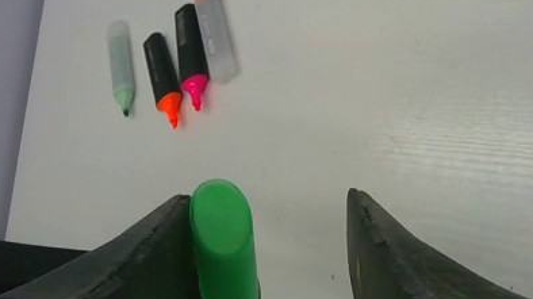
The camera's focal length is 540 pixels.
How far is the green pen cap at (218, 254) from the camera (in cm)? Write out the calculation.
Physical span ≈ 1.4 cm
Endpoints: (196, 257), (253, 251)
Apparent span = √((253 - 196)² + (257 - 251)²) = 57 px
Depth = focal length · physical span / apparent span = 540 · 1.4 / 57 = 13.3 cm
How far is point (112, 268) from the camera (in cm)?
9.2
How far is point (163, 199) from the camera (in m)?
0.46
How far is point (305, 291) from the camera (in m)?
0.35
